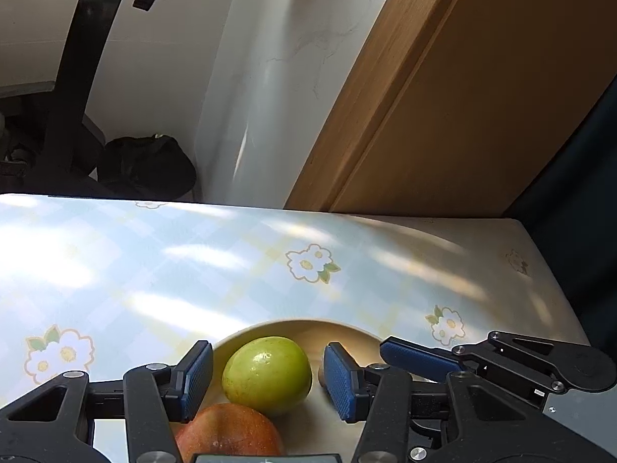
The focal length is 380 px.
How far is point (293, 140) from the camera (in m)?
0.443
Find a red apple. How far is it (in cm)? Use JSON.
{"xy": [236, 430], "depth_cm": 15.0}
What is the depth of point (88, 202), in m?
0.281
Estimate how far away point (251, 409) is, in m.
0.169
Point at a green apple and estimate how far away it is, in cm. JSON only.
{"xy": [269, 375], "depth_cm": 18.5}
